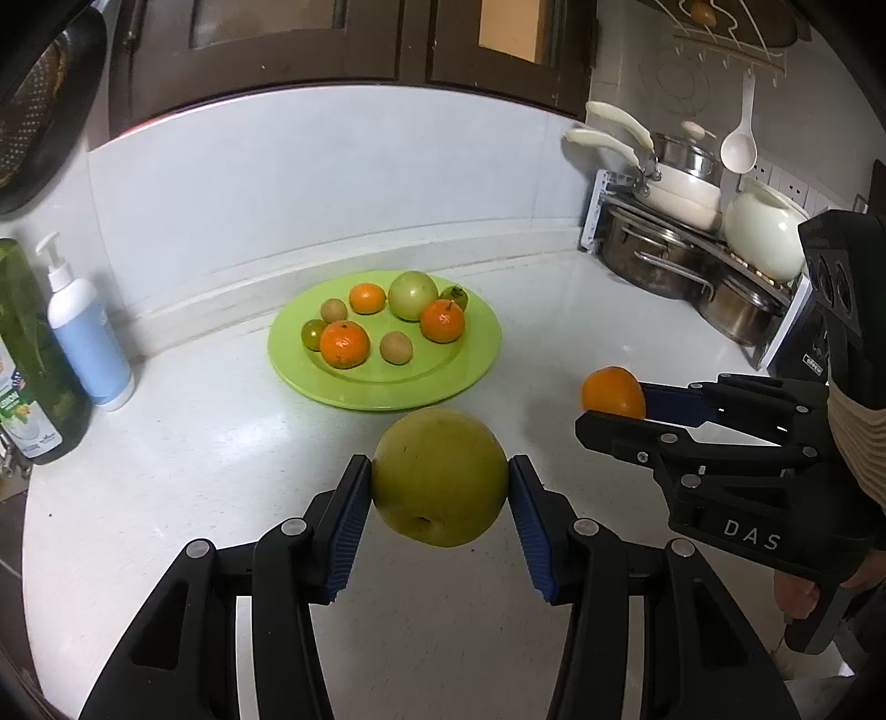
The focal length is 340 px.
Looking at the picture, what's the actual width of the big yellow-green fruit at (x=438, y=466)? Around 1.8 in
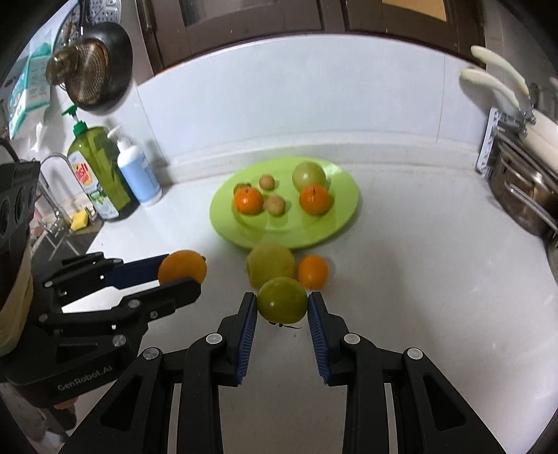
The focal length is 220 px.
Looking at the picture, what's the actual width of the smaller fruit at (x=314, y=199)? Around 1.5 in
